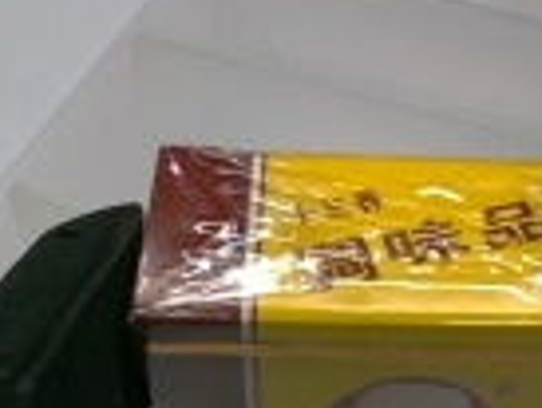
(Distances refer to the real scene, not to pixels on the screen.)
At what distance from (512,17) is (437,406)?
16.0 cm

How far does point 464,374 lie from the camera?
8.1cm

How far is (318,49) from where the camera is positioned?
9.92 inches

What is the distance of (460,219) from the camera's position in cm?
8.4

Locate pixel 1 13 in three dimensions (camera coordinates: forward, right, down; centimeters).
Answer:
(31.7, -9.5, -6.8)

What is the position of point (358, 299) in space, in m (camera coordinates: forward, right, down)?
(0.077, 0.008, 0.009)

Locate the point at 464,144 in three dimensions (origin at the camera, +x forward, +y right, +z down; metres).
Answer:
(0.229, 0.053, -0.016)

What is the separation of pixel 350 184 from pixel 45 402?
0.037 metres

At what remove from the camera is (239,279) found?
0.261 feet

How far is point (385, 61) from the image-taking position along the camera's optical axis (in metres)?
0.246

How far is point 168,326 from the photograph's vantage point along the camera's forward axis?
3.09 inches

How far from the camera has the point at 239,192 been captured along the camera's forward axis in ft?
0.286

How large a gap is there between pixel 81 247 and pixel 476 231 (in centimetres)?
3.8

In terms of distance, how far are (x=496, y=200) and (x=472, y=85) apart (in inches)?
6.40

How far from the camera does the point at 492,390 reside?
0.083 metres

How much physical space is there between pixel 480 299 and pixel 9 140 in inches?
8.84

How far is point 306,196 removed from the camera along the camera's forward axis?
0.086 metres
